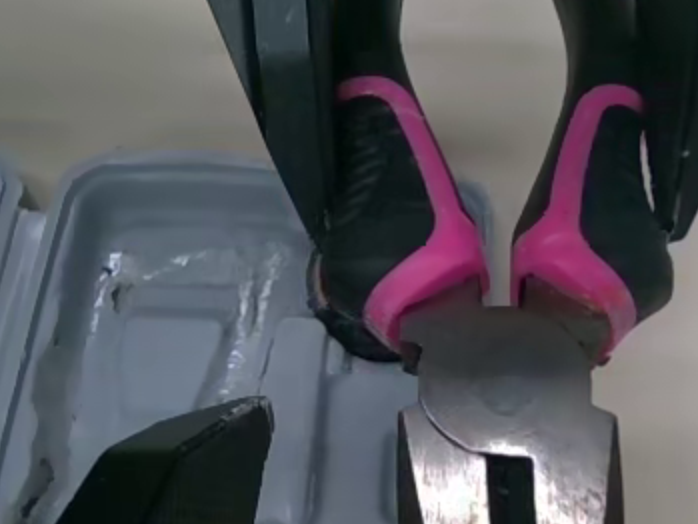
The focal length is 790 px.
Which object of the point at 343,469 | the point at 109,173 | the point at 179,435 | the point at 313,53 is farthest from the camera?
the point at 109,173

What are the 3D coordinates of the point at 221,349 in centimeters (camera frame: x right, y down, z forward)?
(-3.4, 2.4, 21.7)

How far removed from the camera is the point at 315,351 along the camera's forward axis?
0.691 ft

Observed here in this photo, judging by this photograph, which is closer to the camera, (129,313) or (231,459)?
(231,459)

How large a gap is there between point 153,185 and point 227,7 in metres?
0.126

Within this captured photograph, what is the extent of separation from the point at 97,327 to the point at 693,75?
0.169m

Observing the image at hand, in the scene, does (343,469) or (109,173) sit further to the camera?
(109,173)

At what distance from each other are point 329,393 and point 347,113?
4.05 inches

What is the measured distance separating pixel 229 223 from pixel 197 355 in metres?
0.041

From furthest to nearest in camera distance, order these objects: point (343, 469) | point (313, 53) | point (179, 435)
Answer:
1. point (343, 469)
2. point (313, 53)
3. point (179, 435)

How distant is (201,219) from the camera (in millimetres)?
236

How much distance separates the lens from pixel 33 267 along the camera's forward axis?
224 mm

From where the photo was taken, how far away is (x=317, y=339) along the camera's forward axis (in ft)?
0.695

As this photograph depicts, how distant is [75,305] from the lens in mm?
223

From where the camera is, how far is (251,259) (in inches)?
9.00

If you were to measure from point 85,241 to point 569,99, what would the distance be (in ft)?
0.491

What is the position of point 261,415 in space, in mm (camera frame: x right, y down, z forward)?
(-11, 20, 101)

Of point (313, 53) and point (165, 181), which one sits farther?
point (165, 181)

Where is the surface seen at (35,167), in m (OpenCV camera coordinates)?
(-0.094, -0.028, 0.255)

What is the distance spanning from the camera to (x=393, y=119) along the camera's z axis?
0.119m

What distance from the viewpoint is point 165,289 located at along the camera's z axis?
227 millimetres

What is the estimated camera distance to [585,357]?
95 mm

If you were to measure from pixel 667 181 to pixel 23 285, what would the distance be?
0.175 metres
